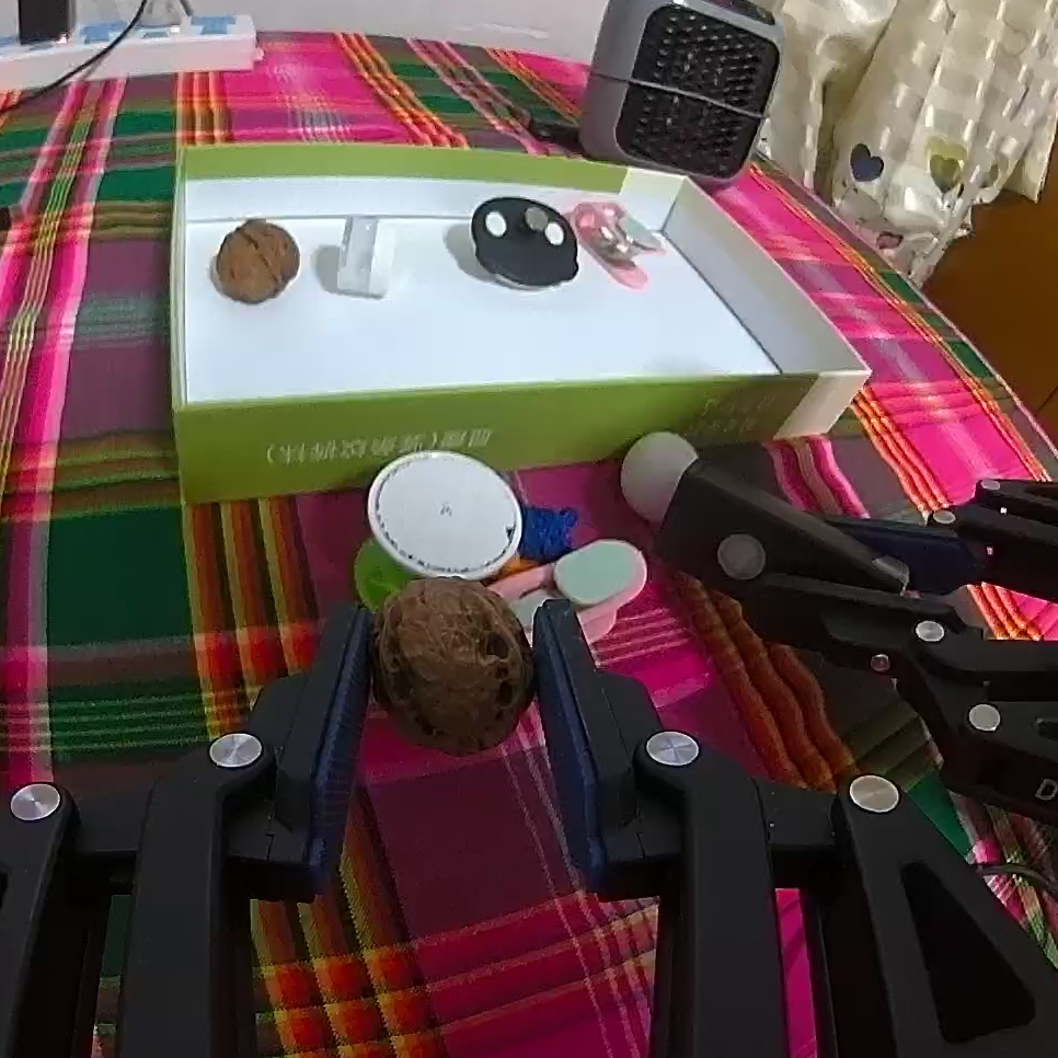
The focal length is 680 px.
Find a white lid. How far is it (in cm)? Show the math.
Location: (440, 513)
Edge pixels: (367, 509), (522, 518)
Apparent size = √((522 − 367)² + (518 − 509)²) = 155 px
Real size ≈ 3.4 cm
Distance from the camera = focal length × real size / apparent size = 680 × 3.4 / 155 = 14.9 cm
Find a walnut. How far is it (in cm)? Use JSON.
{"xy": [452, 675], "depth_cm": 10.2}
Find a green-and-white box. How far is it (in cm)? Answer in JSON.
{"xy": [483, 354], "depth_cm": 23.1}
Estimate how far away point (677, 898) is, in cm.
5.5
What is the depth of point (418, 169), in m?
0.266
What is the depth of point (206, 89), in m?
0.357
